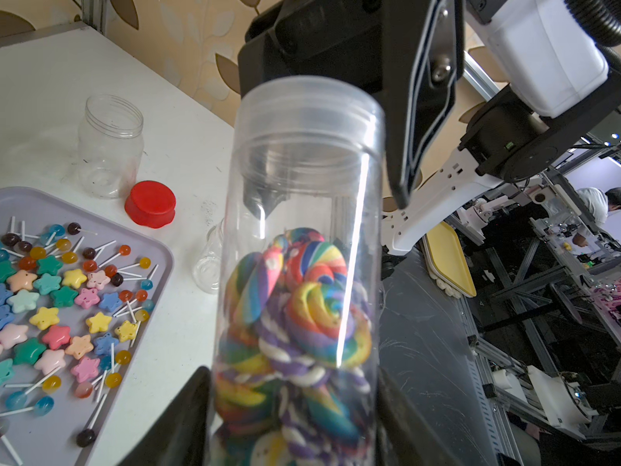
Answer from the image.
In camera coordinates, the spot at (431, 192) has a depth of 17.2 in.
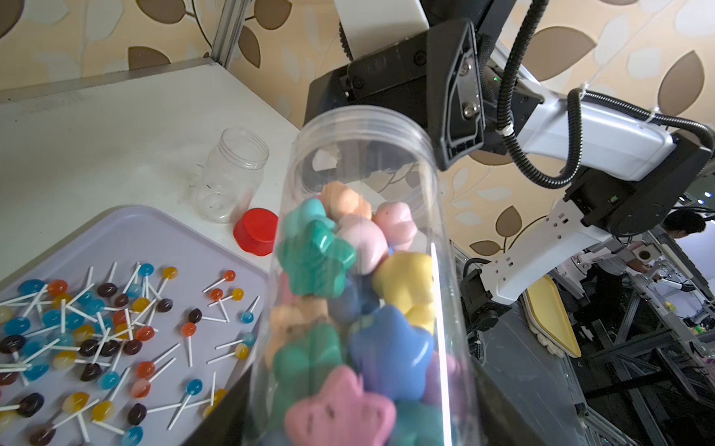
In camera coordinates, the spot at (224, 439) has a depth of 2.5 in.
